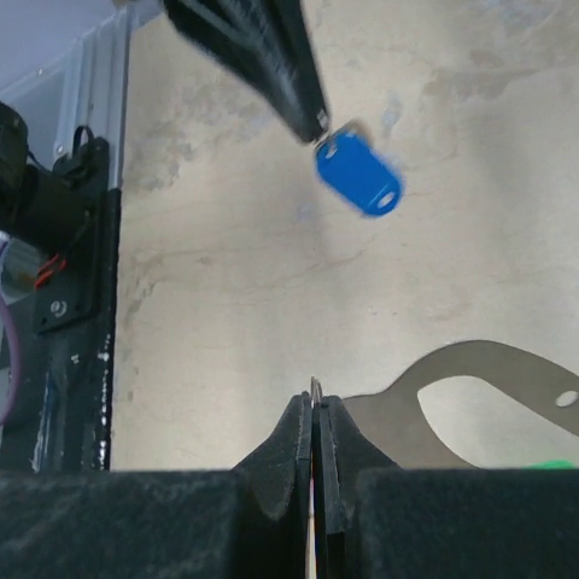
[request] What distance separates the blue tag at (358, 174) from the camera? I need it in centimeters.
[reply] 21 cm
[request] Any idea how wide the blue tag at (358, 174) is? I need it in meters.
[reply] 0.02 m
